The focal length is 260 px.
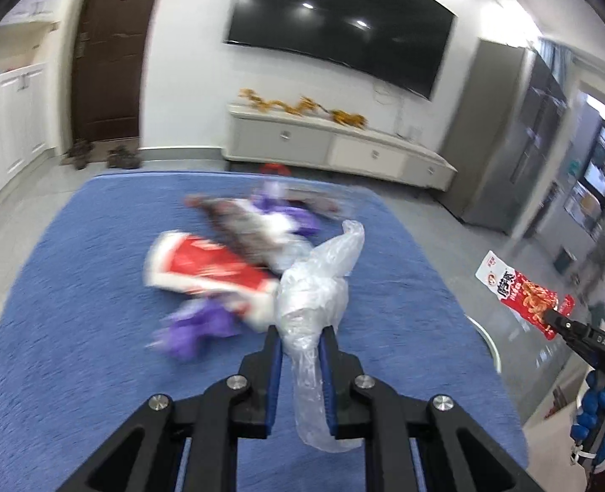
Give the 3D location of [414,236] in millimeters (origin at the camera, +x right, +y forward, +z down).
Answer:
(693, 1495, -68)

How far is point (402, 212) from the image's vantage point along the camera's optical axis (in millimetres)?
1727

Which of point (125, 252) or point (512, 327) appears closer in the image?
point (125, 252)

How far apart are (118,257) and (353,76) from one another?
1.849 metres

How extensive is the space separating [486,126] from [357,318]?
7.287 ft

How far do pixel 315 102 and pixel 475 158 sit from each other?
137.6 centimetres

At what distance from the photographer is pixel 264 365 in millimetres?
87

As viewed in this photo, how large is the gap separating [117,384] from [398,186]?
2301mm

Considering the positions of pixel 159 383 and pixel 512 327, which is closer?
pixel 159 383

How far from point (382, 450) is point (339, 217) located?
40.0 cm

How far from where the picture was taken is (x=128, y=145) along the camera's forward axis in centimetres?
167.7

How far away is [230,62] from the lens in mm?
1284

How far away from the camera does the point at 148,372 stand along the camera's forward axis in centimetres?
17.0

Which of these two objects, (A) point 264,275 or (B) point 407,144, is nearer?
(A) point 264,275

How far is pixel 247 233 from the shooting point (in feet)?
0.897

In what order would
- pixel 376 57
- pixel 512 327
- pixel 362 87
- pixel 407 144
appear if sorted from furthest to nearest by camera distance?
pixel 407 144 > pixel 362 87 > pixel 376 57 > pixel 512 327

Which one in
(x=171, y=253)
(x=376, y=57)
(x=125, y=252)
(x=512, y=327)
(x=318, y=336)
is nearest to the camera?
(x=318, y=336)

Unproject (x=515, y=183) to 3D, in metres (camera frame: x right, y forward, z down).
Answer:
(1.970, 1.749, -0.629)

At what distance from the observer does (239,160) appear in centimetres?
147.2

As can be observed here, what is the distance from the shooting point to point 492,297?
1.212 metres

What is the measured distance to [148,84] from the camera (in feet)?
3.980

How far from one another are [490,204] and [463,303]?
133.2 cm

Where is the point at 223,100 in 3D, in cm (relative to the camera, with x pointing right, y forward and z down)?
(-51.2, 144.7, -95.8)
